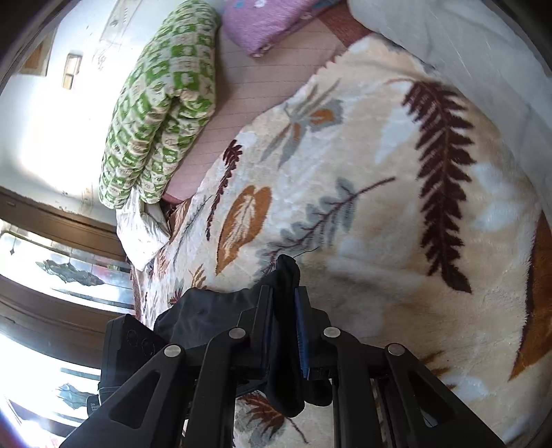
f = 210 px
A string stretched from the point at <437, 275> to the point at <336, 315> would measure 9.1 cm.
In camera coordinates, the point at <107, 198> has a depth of 42.9 cm.
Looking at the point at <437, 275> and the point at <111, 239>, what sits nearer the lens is the point at <437, 275>.
